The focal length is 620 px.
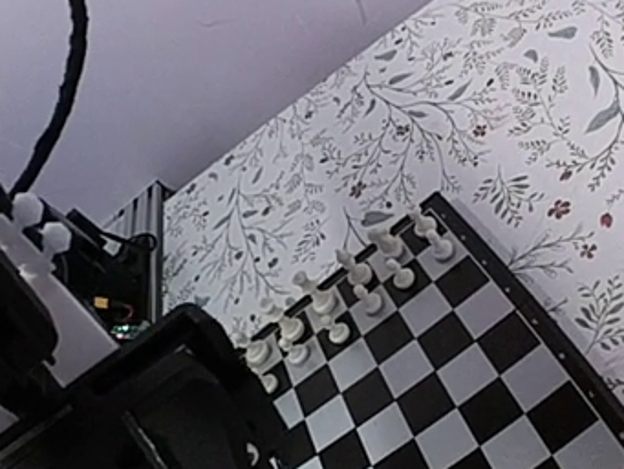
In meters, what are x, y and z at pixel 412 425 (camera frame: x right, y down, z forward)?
(0.064, 0.115, 0.368)

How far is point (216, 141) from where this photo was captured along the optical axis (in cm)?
86.0

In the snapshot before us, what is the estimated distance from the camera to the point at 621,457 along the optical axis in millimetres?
279

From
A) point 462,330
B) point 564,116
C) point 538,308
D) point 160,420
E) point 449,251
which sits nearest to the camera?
point 160,420

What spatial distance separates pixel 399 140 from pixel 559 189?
188 millimetres

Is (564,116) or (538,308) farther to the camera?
(564,116)

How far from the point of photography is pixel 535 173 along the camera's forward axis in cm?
45.8

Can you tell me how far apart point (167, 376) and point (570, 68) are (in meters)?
0.479

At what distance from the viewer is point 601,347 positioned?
1.121 ft

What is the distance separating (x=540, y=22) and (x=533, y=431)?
40.9 cm

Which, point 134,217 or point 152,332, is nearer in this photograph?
point 152,332

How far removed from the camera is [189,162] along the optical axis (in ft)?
2.858

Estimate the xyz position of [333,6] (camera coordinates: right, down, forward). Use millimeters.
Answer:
(34, -294, 775)

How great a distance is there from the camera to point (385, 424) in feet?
1.247

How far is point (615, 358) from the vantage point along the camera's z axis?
33.2cm

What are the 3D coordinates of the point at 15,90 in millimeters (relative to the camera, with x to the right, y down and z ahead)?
(-389, -197, 752)

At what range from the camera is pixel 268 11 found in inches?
30.03

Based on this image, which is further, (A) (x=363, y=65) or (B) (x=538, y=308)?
(A) (x=363, y=65)

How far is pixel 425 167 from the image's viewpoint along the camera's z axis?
540 millimetres

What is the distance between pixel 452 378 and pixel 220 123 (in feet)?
1.869

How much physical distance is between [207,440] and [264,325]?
386 mm

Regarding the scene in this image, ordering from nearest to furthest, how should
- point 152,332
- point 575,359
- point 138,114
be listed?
1. point 152,332
2. point 575,359
3. point 138,114

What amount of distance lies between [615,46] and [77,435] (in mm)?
515
